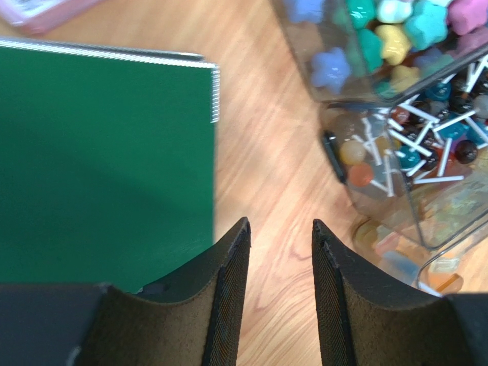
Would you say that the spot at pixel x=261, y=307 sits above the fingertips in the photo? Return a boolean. False.
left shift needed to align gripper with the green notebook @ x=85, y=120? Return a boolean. true
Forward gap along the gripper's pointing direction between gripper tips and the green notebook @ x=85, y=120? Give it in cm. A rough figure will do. Approximately 3 cm.
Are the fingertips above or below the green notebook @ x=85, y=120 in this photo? Below.
